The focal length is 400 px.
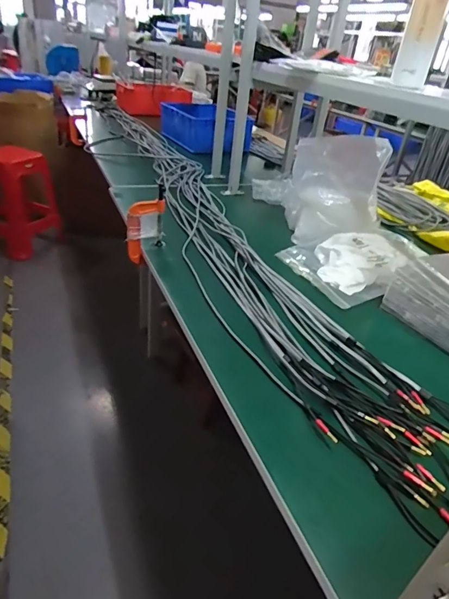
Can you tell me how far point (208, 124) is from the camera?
198.1 centimetres

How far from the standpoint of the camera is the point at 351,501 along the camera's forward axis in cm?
52.3

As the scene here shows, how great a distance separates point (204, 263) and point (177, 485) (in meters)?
0.956

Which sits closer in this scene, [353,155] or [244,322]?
[244,322]

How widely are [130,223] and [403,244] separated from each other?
2.313 feet

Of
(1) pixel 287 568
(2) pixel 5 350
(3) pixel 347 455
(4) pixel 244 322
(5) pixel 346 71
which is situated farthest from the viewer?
(2) pixel 5 350

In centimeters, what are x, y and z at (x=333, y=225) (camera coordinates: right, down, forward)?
(31.3, -21.3, 116.0)

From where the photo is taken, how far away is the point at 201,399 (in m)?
1.599

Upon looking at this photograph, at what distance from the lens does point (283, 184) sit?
1495mm

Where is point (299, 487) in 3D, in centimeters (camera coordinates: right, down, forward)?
(10.0, 25.1, 53.8)

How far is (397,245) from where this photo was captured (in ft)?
3.433

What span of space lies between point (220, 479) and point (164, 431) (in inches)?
11.48

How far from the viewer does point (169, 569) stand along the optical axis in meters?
1.425

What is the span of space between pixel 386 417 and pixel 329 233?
0.646 metres

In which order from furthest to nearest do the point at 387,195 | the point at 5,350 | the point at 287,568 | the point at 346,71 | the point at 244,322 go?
the point at 5,350 → the point at 387,195 → the point at 287,568 → the point at 346,71 → the point at 244,322

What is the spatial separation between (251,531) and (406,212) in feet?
4.150

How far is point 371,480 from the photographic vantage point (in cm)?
54.2

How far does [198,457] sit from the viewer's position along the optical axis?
1.544 meters

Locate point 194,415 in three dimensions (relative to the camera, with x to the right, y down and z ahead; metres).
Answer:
(-0.117, 0.457, 1.597)

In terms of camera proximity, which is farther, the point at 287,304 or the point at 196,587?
the point at 196,587

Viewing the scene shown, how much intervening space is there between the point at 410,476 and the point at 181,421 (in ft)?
3.876

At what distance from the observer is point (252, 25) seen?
127.4 cm
